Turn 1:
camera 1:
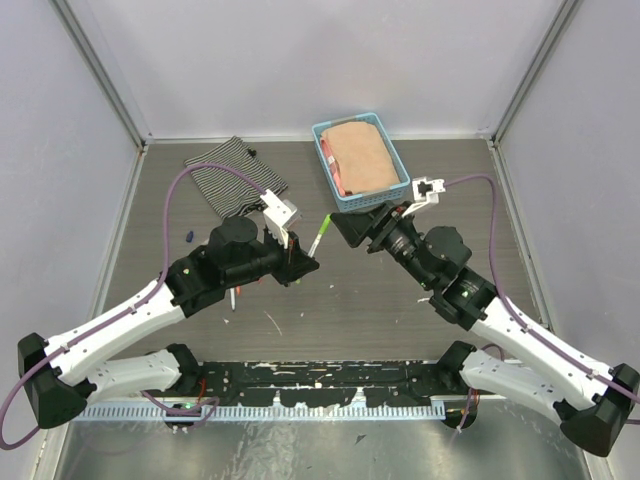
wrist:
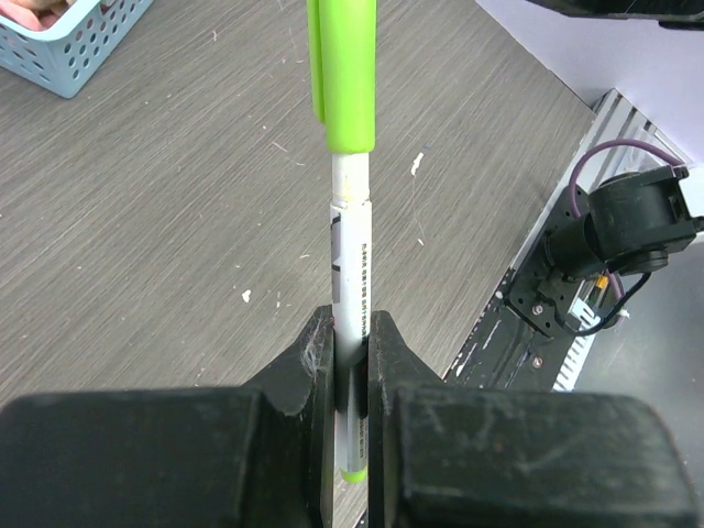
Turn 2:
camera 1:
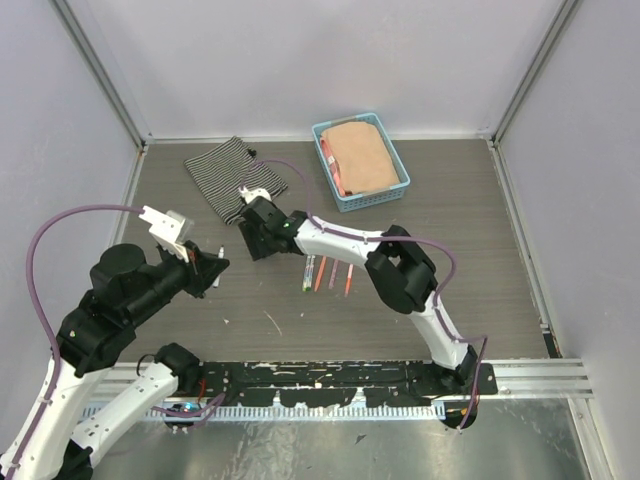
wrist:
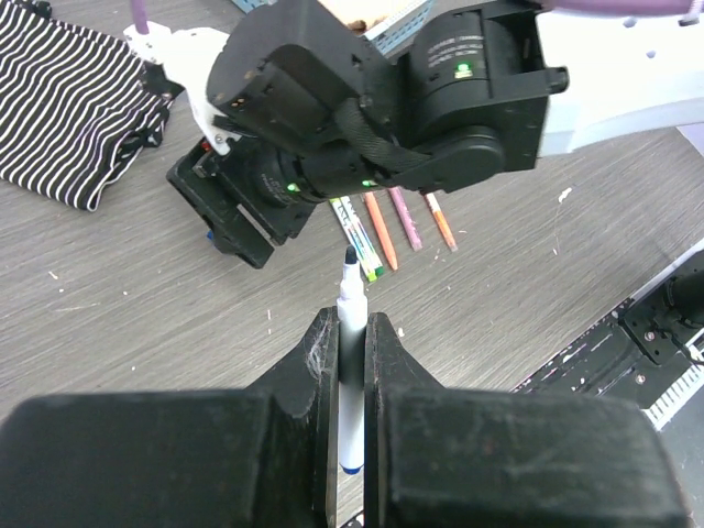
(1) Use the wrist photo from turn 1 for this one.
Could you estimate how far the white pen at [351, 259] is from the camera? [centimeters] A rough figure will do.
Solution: Depth: 10 cm.
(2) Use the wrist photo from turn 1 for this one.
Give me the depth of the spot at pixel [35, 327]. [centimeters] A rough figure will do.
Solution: Approximately 32 cm.
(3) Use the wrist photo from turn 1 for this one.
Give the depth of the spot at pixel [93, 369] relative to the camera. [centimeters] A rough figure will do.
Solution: Its depth is about 32 cm.
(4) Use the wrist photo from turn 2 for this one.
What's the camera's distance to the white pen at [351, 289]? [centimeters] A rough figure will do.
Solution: Around 12 cm.
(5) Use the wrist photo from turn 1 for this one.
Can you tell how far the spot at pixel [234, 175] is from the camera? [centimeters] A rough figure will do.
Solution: Depth: 40 cm.
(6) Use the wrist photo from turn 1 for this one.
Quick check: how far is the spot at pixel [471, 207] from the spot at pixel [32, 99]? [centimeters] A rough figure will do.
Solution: ~43 cm
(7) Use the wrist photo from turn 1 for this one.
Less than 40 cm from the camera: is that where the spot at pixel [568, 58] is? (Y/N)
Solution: N.
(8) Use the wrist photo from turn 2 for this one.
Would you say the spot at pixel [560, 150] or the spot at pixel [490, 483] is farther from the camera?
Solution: The more distant is the spot at pixel [560, 150].
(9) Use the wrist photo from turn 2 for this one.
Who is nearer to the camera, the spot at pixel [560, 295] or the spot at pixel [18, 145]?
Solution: The spot at pixel [18, 145] is nearer the lens.
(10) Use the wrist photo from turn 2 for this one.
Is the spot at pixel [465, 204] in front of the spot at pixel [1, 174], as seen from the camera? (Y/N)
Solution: N.
